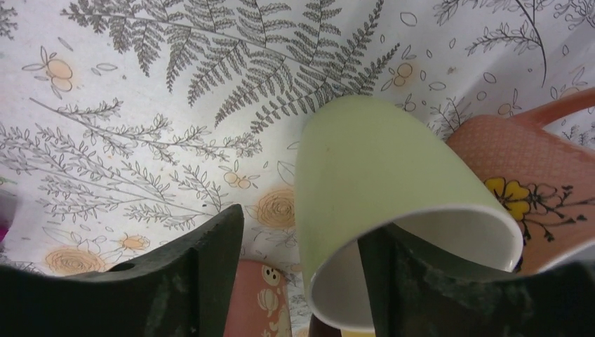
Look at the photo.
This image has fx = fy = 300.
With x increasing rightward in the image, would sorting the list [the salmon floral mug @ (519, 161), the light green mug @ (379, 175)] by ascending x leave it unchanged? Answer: no
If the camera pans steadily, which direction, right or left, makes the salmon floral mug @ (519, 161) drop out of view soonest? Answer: left
